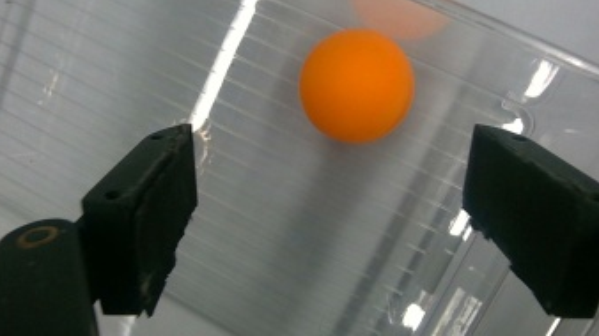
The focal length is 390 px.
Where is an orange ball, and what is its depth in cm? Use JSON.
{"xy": [357, 75], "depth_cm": 12.4}
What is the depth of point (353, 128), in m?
0.130
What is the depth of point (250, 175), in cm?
17.6
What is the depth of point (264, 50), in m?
0.170
